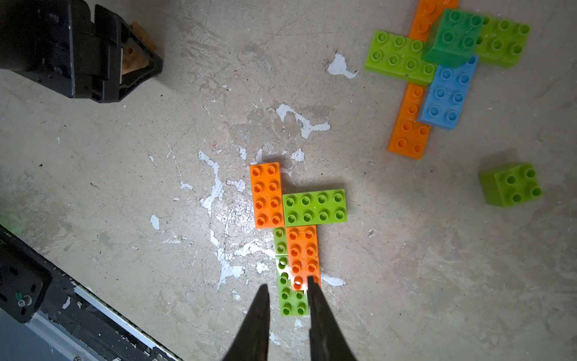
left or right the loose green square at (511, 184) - right
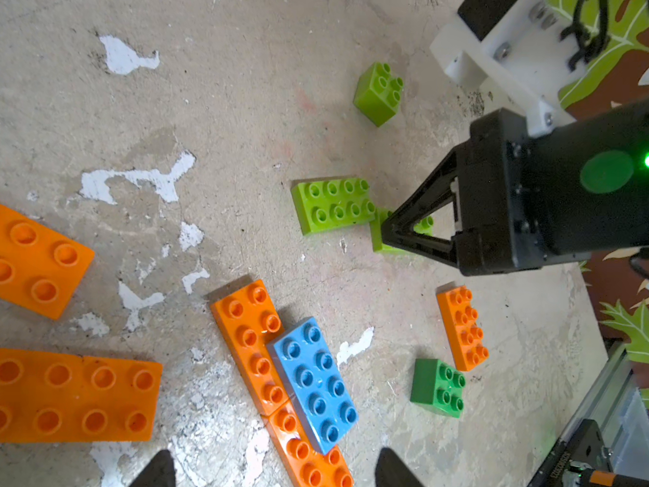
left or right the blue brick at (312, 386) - right
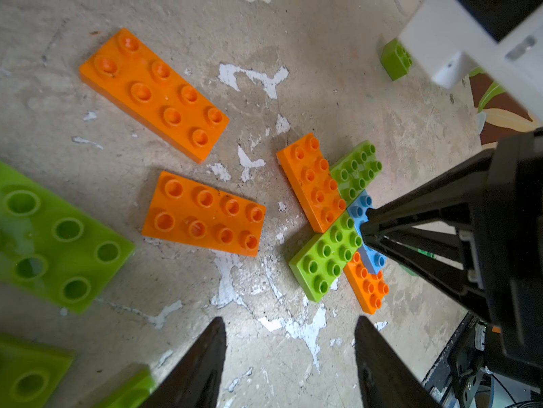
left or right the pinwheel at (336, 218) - right
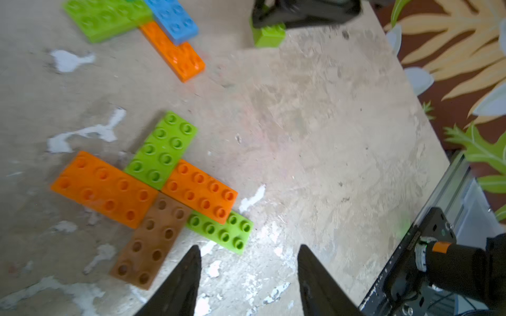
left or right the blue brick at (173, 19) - left
